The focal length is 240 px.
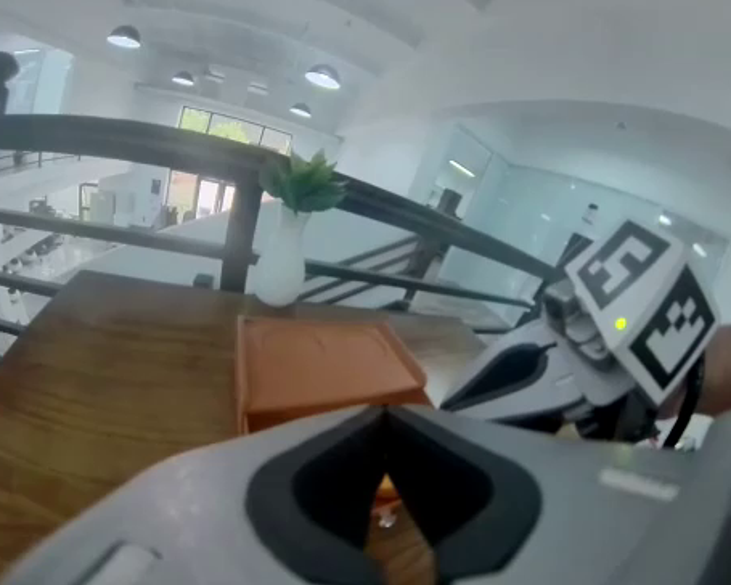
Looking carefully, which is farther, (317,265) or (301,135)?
(301,135)

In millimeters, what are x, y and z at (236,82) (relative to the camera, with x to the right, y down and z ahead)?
(-3052, -4858, 4195)

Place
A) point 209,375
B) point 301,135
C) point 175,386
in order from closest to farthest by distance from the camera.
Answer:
point 175,386
point 209,375
point 301,135

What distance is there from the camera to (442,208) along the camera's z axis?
2.35m

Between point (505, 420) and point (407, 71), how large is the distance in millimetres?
4914

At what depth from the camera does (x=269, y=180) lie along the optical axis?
384mm

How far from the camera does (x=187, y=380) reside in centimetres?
27.5

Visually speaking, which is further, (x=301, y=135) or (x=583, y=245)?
(x=301, y=135)

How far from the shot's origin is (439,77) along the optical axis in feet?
7.96

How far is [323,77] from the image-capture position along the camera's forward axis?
277.6 cm

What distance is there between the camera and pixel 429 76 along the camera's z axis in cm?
260.9

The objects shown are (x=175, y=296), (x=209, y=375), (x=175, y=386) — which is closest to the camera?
(x=175, y=386)

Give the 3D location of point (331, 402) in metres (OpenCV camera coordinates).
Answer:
(-0.039, 0.126, 0.262)

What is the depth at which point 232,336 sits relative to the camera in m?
0.37

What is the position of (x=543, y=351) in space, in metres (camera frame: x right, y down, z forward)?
(0.130, 0.044, 0.151)

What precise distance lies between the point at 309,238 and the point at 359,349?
6.153 feet

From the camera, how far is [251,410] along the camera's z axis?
0.702ft

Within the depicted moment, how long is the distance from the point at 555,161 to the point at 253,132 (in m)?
6.64

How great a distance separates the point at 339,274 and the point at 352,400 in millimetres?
415

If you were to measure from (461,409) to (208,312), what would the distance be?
426mm

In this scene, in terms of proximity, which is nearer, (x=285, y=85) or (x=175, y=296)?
(x=175, y=296)

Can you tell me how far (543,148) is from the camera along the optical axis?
2.96 m

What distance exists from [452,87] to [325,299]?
2.88m
